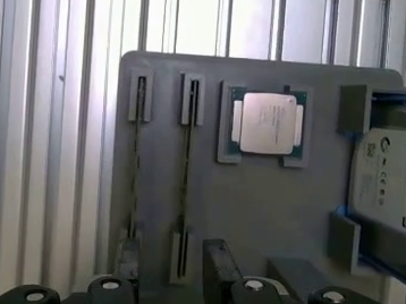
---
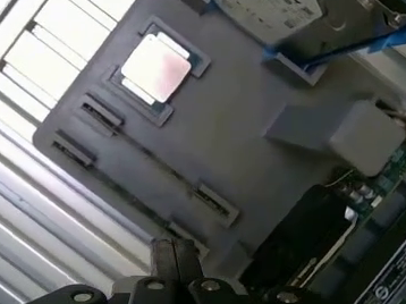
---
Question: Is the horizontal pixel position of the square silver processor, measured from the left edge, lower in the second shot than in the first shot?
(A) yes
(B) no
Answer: (A) yes

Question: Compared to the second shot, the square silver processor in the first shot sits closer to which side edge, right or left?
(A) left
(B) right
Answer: (B) right

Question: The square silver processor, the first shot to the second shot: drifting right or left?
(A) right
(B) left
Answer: (B) left

